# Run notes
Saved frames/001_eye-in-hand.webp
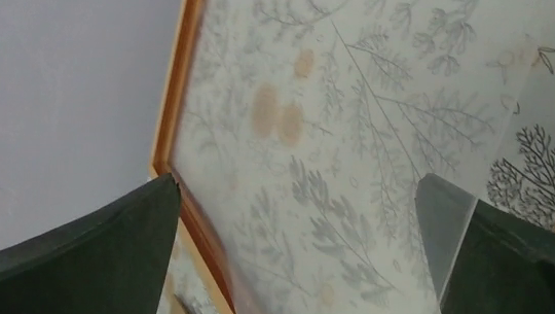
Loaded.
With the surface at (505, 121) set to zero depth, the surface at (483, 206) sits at -5 cm.
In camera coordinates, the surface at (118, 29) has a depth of 53 cm.
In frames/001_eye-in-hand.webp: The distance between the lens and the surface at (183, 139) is 46 cm.
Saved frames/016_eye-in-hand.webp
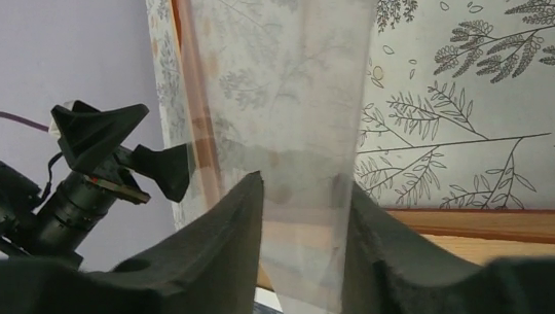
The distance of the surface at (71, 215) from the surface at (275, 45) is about 30 cm.
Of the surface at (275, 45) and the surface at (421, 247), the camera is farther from the surface at (275, 45).
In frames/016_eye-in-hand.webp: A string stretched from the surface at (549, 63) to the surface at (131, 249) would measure 72 cm.
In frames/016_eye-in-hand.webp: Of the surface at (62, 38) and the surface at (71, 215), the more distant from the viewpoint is the surface at (62, 38).
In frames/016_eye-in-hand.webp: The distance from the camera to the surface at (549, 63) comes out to 14 cm.
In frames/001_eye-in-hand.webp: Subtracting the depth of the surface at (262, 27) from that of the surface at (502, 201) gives -17 cm.
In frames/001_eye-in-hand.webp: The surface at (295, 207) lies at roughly 27 cm from the camera.
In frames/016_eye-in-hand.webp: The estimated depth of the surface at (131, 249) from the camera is 76 cm.
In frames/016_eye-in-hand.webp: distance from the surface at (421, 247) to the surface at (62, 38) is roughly 73 cm
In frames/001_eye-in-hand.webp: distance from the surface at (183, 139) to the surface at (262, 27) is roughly 18 cm
